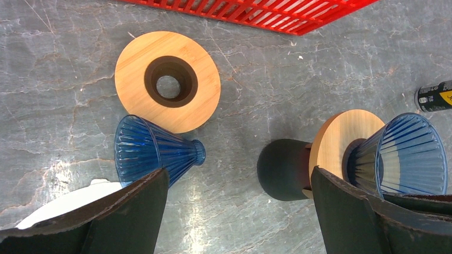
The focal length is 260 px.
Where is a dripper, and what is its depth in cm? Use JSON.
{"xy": [411, 160], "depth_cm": 25.6}
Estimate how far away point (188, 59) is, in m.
0.306
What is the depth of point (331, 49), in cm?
44.7
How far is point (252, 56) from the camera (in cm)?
37.6
